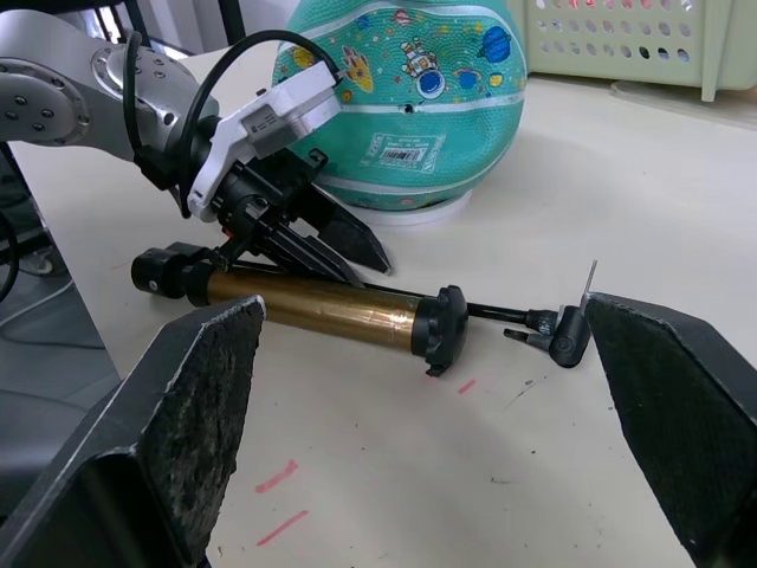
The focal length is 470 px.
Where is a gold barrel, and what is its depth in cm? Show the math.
Pixel: (371, 316)
Endpoints: (307, 329), (317, 280)
Size in pixels = sqrt((317 - 307)^2 + (329 - 280)^2) = 50 px
Actual size ≈ 2.8 cm
Distance from the camera = focal length * actual size / size in pixels = 470 * 2.8 / 50 = 26.3 cm
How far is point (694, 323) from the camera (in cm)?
7.5
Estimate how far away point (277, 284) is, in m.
0.27
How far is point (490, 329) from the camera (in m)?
0.26
